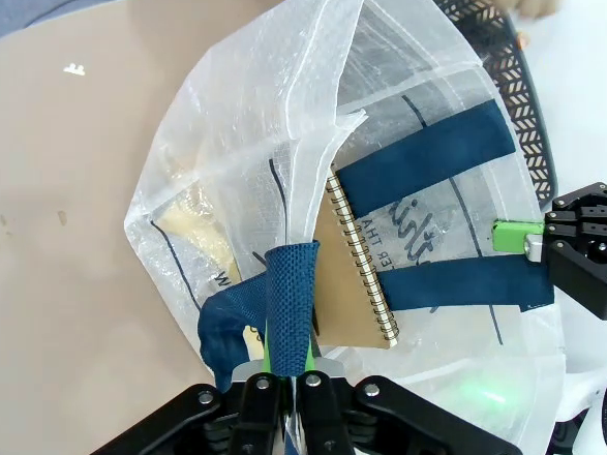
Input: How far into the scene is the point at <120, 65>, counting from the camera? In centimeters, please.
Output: 30.2 centimeters
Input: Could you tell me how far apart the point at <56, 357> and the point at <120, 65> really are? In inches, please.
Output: 10.8 inches
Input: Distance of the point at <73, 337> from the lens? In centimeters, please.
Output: 27.8 centimeters
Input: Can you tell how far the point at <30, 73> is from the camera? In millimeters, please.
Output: 258 millimeters
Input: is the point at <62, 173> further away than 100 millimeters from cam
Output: yes
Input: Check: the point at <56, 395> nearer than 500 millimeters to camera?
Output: yes
